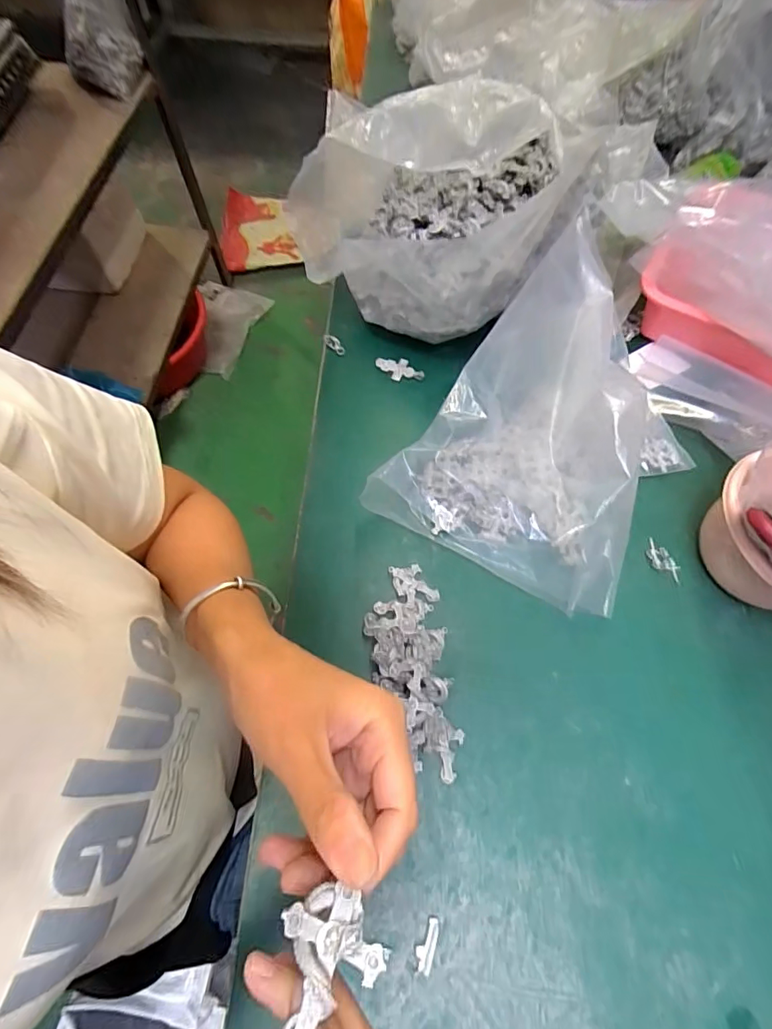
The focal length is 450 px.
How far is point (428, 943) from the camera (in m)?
0.311
